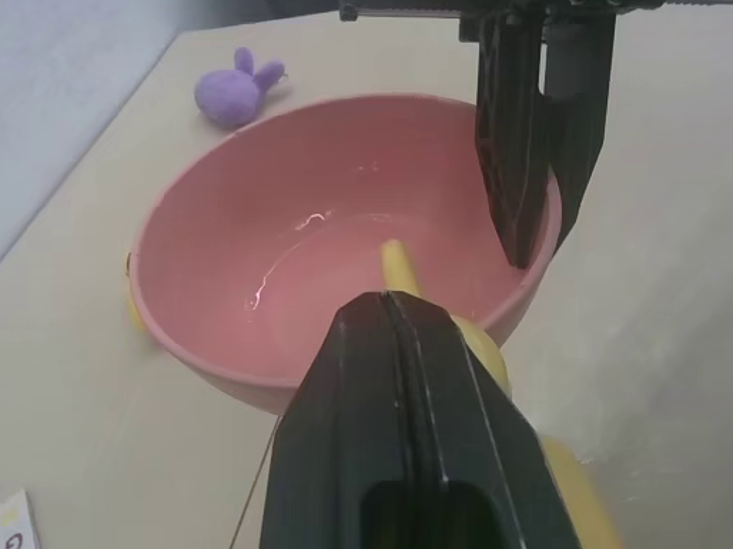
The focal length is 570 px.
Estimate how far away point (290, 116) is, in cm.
22.0
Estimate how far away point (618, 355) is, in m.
0.302
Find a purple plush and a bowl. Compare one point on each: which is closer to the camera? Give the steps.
Purple plush: at (227, 96), depth ≈ 57.0 cm
Bowl: at (265, 235), depth ≈ 22.9 cm
Comparison: 22.9 < 57.0
Closer to the camera: bowl
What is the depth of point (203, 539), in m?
0.303
